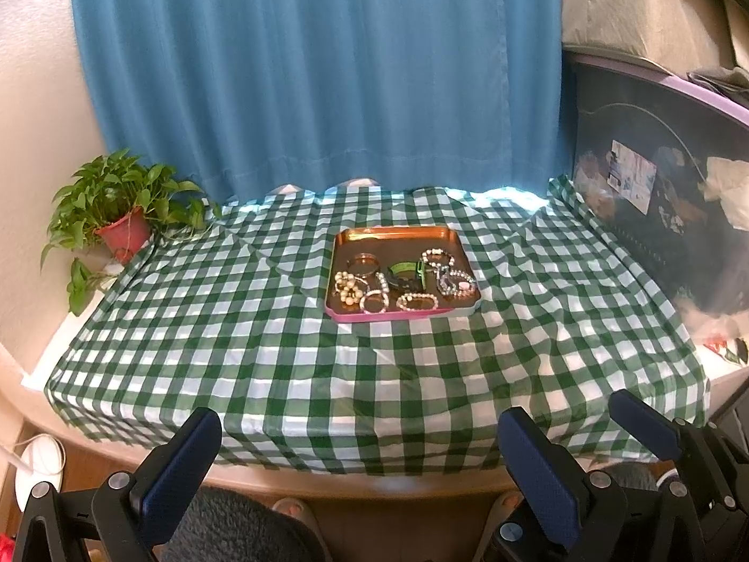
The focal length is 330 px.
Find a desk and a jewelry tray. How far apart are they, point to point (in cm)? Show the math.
Desk: pixel (250, 358), depth ≈ 47.1 cm
Jewelry tray: pixel (340, 316), depth ≈ 50.0 cm
Offset across the image ≈ 14.9 cm
Depth offset = 50.0 − 47.1 = 2.9 cm
Distance = √(offset across the image² + depth offset²) = √(14.9² + 2.9²) = 15.2 cm
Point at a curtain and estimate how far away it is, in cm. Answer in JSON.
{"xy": [314, 70], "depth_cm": 59.9}
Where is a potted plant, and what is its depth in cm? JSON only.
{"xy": [122, 219], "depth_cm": 60.9}
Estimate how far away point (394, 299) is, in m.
0.534
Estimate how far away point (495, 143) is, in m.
0.657
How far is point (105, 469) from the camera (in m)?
0.801
